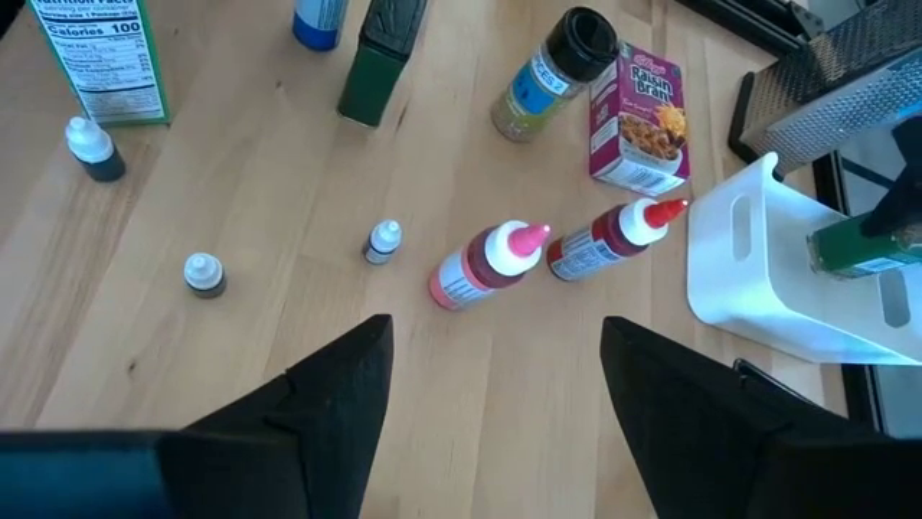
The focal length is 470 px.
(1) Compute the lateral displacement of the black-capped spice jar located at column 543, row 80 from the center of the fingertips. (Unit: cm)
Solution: Right 4.7 cm
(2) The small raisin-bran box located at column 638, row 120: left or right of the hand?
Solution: Right
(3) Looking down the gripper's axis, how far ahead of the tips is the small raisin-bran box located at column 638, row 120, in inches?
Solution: Approximately 12.3 in
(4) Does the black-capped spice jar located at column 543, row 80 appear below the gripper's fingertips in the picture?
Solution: No
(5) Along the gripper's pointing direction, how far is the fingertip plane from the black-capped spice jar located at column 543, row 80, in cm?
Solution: Approximately 25.1 cm
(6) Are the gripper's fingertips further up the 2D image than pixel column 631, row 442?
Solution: Yes
